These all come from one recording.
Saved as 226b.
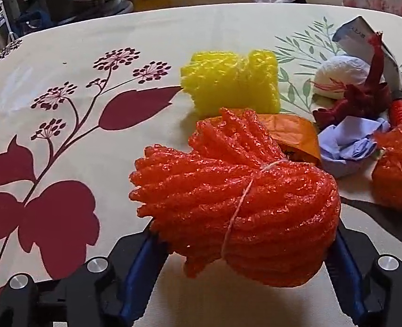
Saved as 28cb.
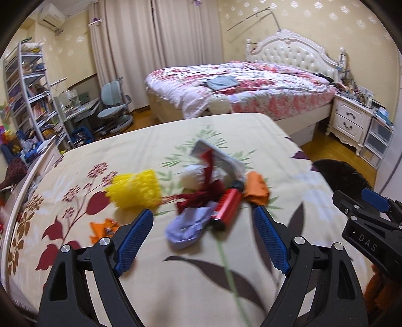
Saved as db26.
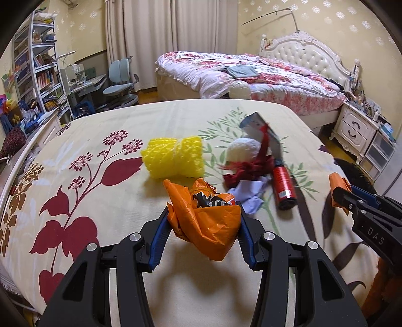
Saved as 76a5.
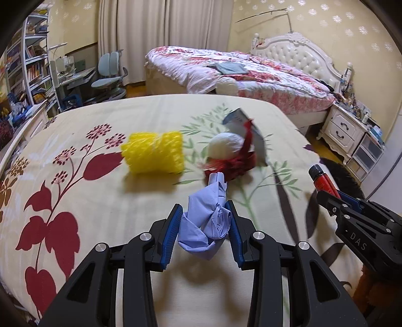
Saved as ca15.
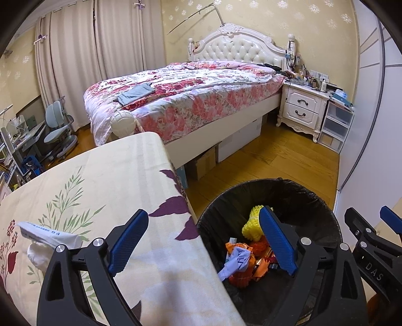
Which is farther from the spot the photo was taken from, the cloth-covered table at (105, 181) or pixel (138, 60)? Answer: pixel (138, 60)
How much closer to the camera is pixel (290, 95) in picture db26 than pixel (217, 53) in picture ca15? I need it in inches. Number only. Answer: 48
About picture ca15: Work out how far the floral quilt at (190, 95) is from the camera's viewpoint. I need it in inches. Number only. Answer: 26
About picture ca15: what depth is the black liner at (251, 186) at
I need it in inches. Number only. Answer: 12
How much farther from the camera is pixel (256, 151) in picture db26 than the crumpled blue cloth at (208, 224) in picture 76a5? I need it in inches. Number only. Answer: 3
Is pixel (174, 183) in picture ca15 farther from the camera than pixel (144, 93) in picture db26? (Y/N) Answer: N
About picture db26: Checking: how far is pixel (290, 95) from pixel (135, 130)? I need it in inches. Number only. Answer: 33
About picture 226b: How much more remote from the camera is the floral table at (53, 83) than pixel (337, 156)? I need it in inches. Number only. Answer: 5
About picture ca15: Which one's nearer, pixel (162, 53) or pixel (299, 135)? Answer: pixel (299, 135)
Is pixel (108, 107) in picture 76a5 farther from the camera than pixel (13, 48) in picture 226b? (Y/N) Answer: N
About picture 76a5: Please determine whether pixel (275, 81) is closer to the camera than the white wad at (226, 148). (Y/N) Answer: N
